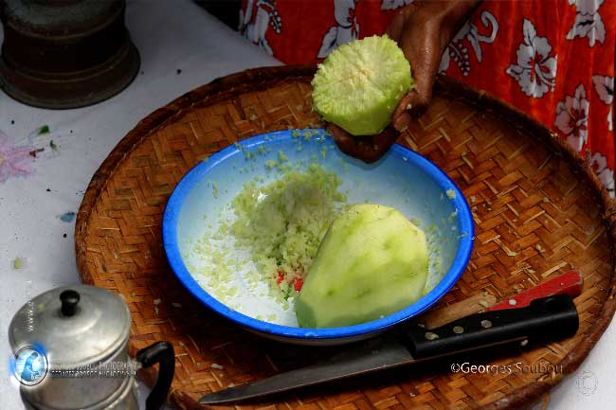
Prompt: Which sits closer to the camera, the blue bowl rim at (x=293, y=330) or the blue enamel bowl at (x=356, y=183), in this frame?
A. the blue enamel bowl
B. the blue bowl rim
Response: B

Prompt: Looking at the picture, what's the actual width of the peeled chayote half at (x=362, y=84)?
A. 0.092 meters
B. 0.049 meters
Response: A

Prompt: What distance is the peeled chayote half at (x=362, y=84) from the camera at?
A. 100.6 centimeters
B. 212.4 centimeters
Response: A

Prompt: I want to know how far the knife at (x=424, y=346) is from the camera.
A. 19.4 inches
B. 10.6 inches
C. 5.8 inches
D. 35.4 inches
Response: D

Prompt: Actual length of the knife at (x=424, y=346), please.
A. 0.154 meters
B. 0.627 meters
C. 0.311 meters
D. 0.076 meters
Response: C

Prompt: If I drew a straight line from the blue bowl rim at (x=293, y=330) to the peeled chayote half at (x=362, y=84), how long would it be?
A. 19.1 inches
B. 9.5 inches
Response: B

